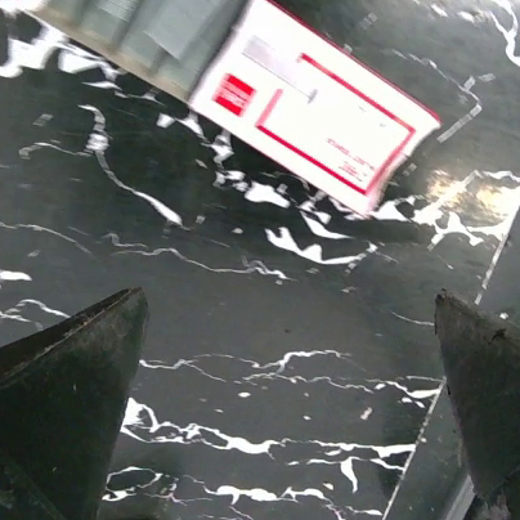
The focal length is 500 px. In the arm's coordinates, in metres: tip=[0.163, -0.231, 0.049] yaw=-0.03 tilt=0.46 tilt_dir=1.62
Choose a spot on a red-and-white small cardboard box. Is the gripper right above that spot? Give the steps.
Red-and-white small cardboard box: at (312, 117)
Spot straight below the gripper: (293, 246)
Offset right in the picture ≈ 0.006 m
Offset up in the picture ≈ 0.049 m
Picture right, in the arm's axes = (cos(yaw), sin(yaw)) = (cos(-0.03), sin(-0.03)) = (1.000, -0.030)
Picture up, in the arm's axes = (-sin(yaw), cos(yaw)) = (0.030, 1.000)
Move = offset right × picture right + offset up × picture up = 0.006 × (1.000, -0.030) + 0.049 × (0.030, 1.000) = (0.007, 0.049) m
Target = tip + move = (0.163, -0.231) + (0.007, 0.049) = (0.170, -0.182) m
Length of the move = √(0.007² + 0.049²) = 0.049 m
Lined up (within 0.02 m)? 0.049 ≥ 0.02, so no
